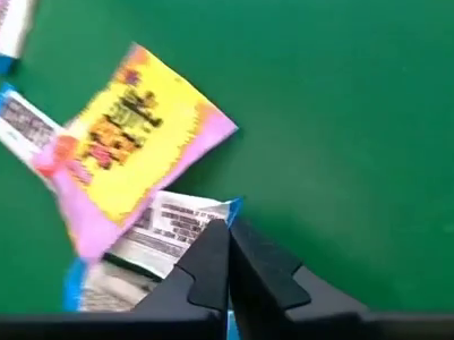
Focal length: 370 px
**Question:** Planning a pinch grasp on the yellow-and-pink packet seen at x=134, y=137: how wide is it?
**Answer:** 8.3 cm

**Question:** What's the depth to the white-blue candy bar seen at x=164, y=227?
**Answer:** 14.0 cm

